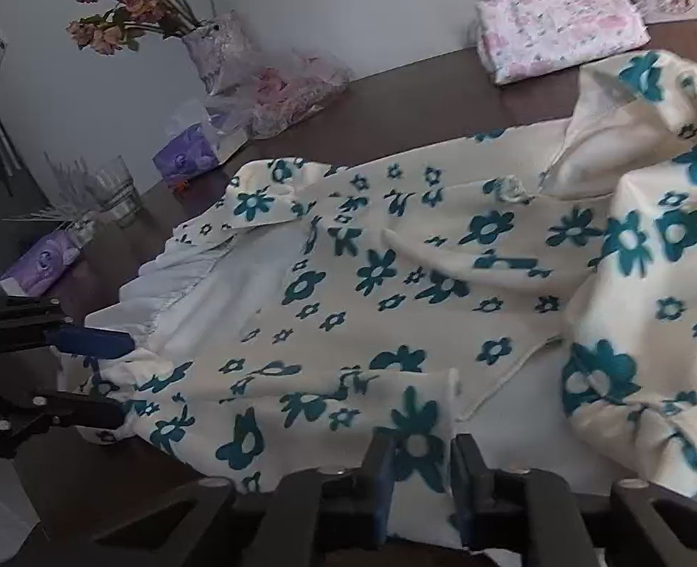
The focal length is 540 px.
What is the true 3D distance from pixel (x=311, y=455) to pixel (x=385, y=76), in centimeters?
about 77.0 centimeters
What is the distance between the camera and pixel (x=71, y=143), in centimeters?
about 197.1 centimeters
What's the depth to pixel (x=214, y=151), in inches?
about 33.0 inches
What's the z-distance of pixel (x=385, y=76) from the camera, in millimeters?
about 855 millimeters
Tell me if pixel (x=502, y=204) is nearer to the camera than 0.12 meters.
no
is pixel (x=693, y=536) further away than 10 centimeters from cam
no
